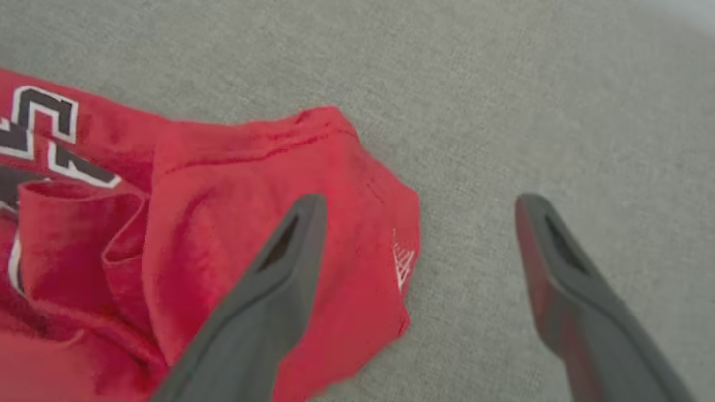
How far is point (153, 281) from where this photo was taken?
0.161m

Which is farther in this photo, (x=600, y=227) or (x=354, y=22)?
(x=354, y=22)

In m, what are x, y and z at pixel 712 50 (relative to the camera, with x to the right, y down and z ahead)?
(0.272, -0.116, 0.332)

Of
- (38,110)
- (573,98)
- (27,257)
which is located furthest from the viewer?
(573,98)

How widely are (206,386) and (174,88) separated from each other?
0.212m

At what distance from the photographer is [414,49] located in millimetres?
279

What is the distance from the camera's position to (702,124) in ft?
0.952

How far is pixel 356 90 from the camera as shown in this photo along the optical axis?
0.861 ft

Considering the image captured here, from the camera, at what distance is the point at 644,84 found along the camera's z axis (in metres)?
0.298

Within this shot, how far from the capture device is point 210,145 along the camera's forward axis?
0.186 metres

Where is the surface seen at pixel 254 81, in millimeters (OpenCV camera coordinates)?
(-54, -63, 258)

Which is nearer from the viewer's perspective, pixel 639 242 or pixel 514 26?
pixel 639 242

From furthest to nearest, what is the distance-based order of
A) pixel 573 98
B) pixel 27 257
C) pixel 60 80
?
1. pixel 573 98
2. pixel 60 80
3. pixel 27 257

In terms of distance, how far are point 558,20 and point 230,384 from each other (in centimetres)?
32.3

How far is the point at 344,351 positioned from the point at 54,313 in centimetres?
10.2

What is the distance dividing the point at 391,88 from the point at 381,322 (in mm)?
129

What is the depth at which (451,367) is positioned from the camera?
217 millimetres

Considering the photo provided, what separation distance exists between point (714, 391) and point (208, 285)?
0.243 m

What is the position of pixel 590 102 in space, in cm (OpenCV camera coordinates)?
(14.5, -6.2, 28.3)

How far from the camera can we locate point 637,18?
0.329 meters

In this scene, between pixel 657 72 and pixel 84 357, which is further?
pixel 657 72

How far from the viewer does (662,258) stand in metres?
0.247

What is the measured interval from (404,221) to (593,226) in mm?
112
